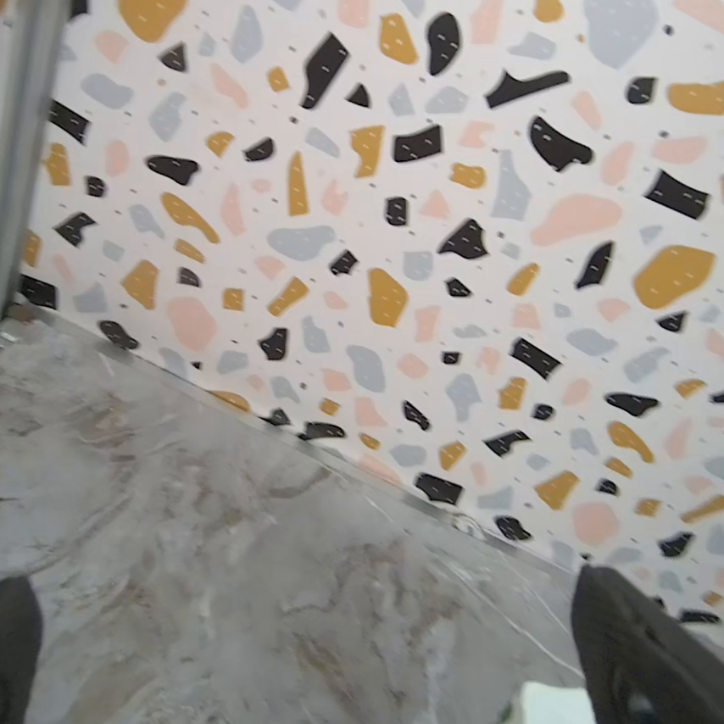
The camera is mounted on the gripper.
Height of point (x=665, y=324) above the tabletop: 28.3 centimetres.
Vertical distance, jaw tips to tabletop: 35.3 centimetres.
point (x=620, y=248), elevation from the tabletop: 32.2 centimetres.
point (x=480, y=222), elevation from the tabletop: 28.5 centimetres.
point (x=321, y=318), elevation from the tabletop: 12.9 centimetres.
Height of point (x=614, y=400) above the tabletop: 19.4 centimetres.
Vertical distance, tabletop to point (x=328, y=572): 0.0 centimetres.
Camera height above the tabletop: 43.9 centimetres.
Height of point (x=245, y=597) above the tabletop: 0.0 centimetres.
